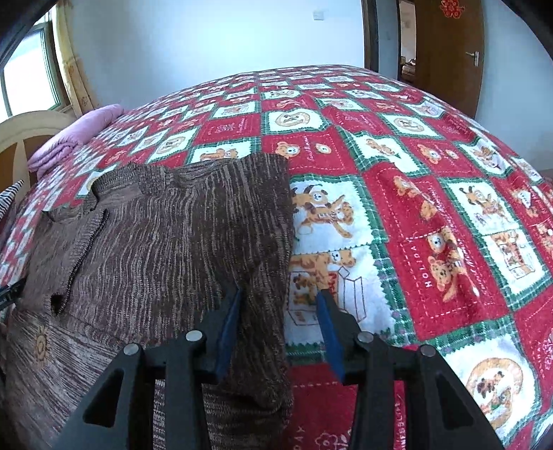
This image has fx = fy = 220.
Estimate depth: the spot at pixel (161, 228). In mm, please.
158 mm
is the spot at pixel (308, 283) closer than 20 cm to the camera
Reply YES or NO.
YES
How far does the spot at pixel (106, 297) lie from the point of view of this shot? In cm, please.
12 cm
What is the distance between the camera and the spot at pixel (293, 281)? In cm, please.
13 cm
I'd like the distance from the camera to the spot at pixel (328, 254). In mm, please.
138 mm
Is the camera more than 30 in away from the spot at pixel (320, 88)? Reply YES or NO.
NO
